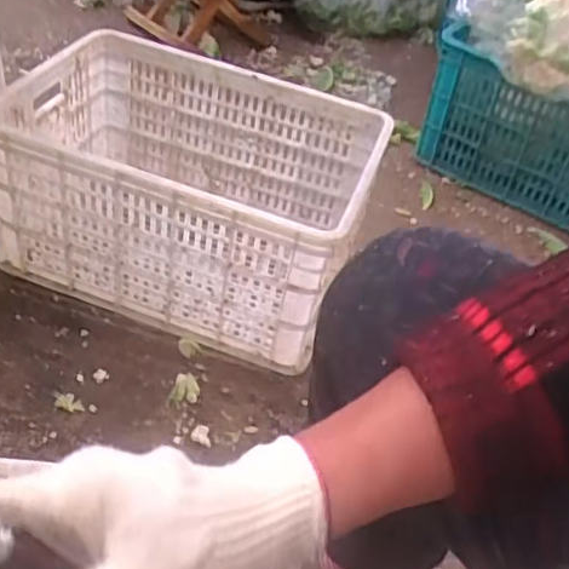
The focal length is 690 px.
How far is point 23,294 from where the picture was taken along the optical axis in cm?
104.6

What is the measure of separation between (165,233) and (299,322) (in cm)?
21.6

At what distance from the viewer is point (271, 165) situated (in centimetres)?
117.8

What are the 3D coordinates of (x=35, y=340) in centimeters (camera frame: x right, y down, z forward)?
(-36.4, 8.2, 99.7)

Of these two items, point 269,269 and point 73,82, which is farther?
point 73,82

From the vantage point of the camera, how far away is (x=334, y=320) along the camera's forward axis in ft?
1.365

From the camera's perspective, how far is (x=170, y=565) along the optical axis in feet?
0.909

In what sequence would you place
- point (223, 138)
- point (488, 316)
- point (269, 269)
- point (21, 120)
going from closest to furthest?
point (488, 316), point (269, 269), point (21, 120), point (223, 138)

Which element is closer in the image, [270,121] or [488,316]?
[488,316]

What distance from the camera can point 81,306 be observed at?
103.5 cm

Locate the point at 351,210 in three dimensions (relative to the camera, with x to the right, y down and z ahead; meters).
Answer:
(0.082, -0.091, 0.842)

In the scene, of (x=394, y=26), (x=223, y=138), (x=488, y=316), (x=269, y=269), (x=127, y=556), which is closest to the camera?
(x=127, y=556)

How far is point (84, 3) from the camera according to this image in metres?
1.878

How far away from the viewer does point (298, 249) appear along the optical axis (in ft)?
2.712

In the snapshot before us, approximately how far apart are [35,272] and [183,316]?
0.241 m

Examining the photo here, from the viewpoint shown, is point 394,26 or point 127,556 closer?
point 127,556

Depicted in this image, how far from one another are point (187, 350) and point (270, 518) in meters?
0.717

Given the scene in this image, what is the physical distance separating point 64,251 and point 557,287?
0.782 metres

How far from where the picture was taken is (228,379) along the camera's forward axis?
3.165 feet

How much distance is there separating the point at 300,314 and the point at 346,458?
59.9 cm

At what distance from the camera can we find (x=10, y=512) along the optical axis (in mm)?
277

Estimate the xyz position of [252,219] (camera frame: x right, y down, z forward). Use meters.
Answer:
(-0.039, -0.078, 0.823)

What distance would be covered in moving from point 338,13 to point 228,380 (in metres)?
1.353
